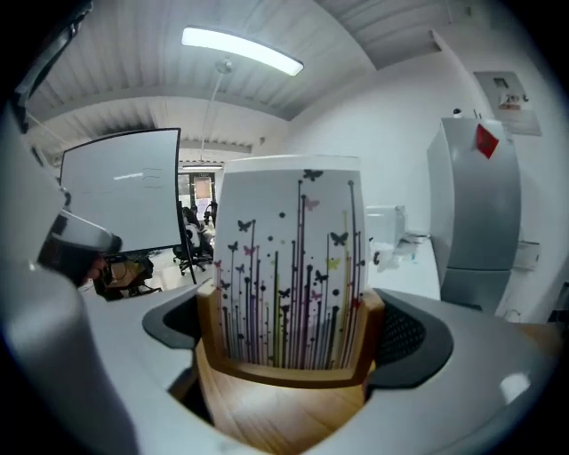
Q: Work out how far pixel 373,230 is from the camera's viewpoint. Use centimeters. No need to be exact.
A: 66 cm
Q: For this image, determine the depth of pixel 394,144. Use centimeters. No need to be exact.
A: 103 cm
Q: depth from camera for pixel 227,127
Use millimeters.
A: 2625 mm
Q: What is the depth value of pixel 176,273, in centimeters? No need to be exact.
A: 204 cm
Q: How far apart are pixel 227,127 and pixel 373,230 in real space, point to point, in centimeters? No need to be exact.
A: 360 cm
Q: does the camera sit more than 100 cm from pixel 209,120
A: yes
